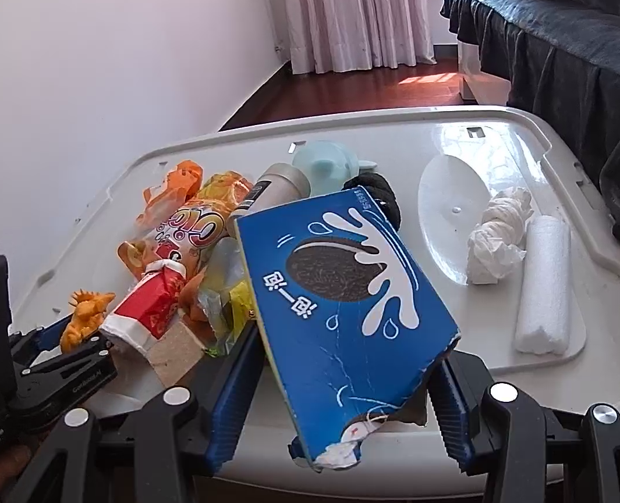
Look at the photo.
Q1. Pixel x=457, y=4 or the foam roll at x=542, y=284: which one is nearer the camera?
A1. foam roll at x=542, y=284

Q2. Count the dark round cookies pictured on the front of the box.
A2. There is one dark round cookie pictured on the box.

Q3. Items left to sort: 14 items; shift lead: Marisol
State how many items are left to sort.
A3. 14 items

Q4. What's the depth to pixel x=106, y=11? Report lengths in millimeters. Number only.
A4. 687

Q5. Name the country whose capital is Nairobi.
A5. Kenya

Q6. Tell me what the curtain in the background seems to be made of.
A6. The curtain seems to be made of fabric.

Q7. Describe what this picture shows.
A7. A gripper is at a torn blue box with a cookie picture on it, above a pale plastic surface holding colorful wrappers, a small orange toy and two white bundles.

